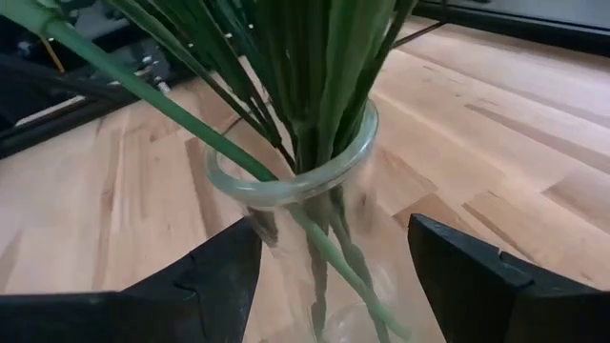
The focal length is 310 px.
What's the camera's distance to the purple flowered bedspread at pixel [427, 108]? This photo doesn't show any purple flowered bedspread.
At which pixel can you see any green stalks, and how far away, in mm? [315, 105], 77 millimetres
